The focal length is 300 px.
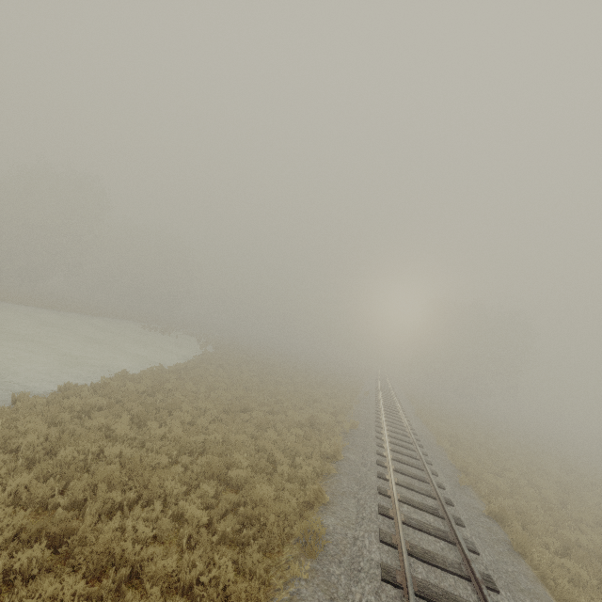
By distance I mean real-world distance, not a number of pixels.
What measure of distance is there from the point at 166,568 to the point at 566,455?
3428cm

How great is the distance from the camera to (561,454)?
26938mm

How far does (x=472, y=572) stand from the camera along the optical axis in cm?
659

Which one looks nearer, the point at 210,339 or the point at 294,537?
the point at 294,537

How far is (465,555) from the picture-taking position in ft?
23.4

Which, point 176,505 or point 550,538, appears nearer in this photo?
point 176,505

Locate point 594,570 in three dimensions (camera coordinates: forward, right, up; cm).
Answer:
(890, 866, -797)

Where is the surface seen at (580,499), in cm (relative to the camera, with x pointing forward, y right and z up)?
(1579, 1468, -1044)

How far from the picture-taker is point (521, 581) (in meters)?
7.19

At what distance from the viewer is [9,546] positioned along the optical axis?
16.1 feet

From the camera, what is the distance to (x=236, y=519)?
284 inches

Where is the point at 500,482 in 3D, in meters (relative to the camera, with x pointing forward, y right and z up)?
(13.85, 9.20, -8.33)

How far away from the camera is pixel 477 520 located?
31.9ft

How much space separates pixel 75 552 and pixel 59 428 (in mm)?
4978

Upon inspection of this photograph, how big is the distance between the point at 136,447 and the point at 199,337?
112 ft

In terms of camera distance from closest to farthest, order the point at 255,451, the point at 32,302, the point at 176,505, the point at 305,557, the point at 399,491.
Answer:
the point at 305,557 < the point at 176,505 < the point at 399,491 < the point at 255,451 < the point at 32,302

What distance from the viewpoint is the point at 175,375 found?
1702cm

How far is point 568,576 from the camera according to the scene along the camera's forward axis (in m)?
8.39

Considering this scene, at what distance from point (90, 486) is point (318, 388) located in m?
22.0

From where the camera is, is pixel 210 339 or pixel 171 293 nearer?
pixel 210 339

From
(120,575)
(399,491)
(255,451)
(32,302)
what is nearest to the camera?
(120,575)
